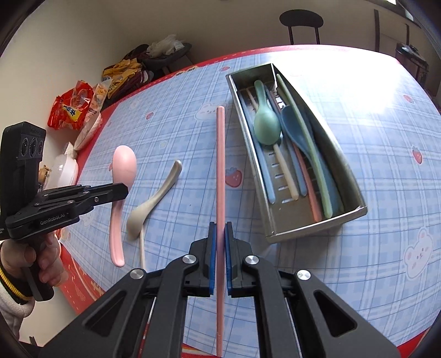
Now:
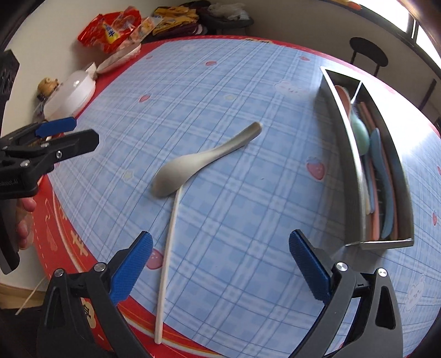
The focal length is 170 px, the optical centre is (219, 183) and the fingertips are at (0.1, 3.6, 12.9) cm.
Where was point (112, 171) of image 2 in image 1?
[104, 231]
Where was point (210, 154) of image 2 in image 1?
[153, 199]
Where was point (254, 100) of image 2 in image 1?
[180, 138]
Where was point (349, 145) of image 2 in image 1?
[247, 144]
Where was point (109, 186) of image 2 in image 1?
[105, 242]
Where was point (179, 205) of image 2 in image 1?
[144, 242]
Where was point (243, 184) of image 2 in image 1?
[178, 214]
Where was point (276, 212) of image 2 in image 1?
[204, 228]
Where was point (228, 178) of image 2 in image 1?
[168, 213]
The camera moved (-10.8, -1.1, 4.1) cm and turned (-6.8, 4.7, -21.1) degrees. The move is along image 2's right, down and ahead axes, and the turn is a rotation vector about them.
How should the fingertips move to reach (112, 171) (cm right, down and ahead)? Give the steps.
In image 1: (104, 231)
Lens distortion: too large to triangulate
Depth by eye ≈ 22.1 cm
Right of the camera ≈ -16.4 cm
Down from the camera ≈ -1.7 cm
Offset = (right, down, depth) - fingertips = (-16.4, -1.7, 22.1) - (0.1, 3.6, 12.9) = (-16.5, -5.3, 9.2) cm
Between the fingers? no
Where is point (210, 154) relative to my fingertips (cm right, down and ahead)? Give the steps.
In image 1: (153, 199)
Lens distortion: too large to triangulate
Depth by eye ≈ 19.5 cm
Right of the camera = (x - centre x) · depth / focal length = (210 - 219) · 19.5 / 170 = -1.0 cm
Down from the camera = (y - centre y) · depth / focal length = (154 - 183) · 19.5 / 170 = -3.3 cm
Offset = (right, down, depth) - fingertips = (-1.0, -3.3, 19.5) - (0.1, 3.6, 12.9) = (-1.1, -6.9, 6.6) cm
Between the fingers? no
